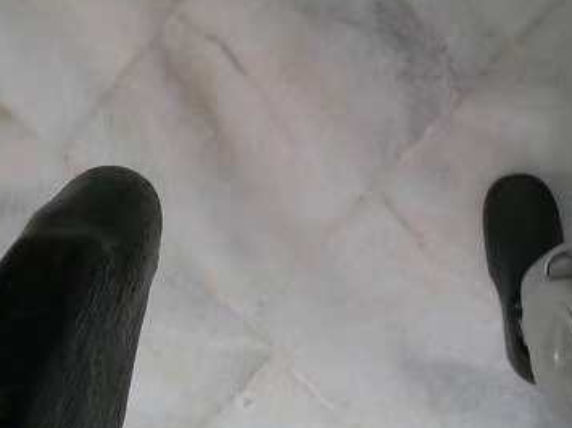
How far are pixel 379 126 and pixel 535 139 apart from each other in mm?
143

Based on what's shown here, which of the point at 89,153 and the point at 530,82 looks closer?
the point at 530,82

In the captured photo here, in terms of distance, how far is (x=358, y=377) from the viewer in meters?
0.65

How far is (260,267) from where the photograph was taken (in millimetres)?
659

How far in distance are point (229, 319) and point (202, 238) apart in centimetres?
8.4

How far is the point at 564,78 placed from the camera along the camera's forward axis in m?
0.57

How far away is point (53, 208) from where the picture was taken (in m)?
0.09

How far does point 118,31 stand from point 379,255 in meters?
0.34

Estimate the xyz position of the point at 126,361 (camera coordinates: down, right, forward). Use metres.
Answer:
(0.018, -0.020, 0.086)

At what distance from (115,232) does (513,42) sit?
0.57 metres

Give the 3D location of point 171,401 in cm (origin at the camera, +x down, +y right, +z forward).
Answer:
(19.0, -11.5, 69.5)

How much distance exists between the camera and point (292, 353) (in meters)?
0.66

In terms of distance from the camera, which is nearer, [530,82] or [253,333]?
[530,82]

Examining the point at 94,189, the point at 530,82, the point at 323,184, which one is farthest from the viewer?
the point at 323,184

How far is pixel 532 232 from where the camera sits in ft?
1.80

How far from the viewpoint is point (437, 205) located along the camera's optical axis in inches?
24.11

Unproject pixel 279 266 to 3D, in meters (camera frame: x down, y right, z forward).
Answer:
(0.051, -0.006, 0.654)

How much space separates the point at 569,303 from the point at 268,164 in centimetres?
38.1

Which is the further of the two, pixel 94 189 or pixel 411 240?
pixel 411 240

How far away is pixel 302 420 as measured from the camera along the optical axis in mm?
666

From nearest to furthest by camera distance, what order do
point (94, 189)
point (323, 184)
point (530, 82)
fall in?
point (94, 189)
point (530, 82)
point (323, 184)

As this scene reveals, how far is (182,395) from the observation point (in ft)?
2.27
